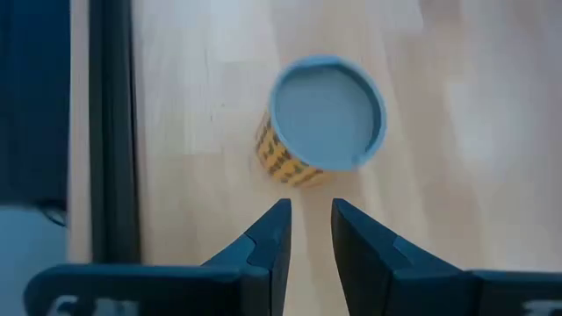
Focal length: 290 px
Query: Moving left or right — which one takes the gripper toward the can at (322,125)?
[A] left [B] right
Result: B
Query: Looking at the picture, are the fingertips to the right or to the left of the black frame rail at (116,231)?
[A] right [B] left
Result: A
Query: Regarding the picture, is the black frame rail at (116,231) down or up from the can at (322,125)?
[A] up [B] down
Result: B
